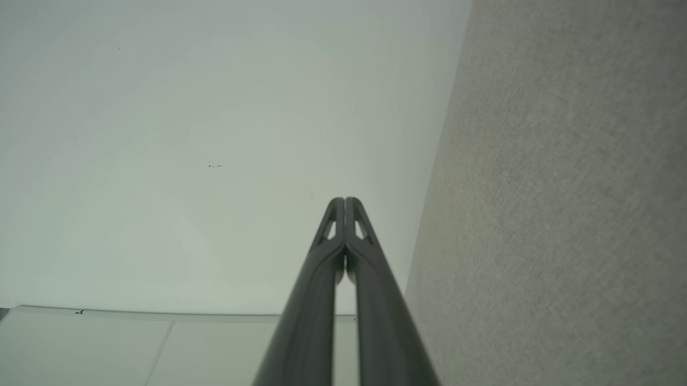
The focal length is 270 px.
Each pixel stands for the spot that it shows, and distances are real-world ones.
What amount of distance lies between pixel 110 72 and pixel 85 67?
0.183 feet

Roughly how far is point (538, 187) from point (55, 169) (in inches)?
37.40

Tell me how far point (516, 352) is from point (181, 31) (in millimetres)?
684

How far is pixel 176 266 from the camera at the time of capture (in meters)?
0.773

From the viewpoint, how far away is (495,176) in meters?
0.218

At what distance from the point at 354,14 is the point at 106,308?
117.1 centimetres

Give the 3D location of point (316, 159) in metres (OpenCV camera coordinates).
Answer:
(-0.058, -0.071, 0.605)

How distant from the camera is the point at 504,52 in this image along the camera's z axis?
21.2cm

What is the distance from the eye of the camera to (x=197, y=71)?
1.712ft

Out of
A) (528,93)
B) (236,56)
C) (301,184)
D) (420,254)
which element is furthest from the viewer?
(301,184)

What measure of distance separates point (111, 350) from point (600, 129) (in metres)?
1.207

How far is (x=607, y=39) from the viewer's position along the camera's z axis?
12.5cm

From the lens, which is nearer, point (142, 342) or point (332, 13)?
point (332, 13)

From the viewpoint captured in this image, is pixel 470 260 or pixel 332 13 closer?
pixel 470 260

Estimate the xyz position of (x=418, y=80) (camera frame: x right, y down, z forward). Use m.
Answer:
(0.155, -0.222, 0.528)

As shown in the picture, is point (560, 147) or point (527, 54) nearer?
point (560, 147)

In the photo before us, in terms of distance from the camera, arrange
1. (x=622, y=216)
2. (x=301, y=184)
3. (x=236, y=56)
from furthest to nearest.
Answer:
(x=301, y=184) → (x=236, y=56) → (x=622, y=216)

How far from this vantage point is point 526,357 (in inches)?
7.20

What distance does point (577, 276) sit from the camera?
145 millimetres

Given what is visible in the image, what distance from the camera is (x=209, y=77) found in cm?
52.7

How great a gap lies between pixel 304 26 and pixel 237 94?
19.0cm

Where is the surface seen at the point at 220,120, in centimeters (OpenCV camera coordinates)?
(-26.3, -15.1, 56.4)

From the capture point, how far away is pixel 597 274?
134mm
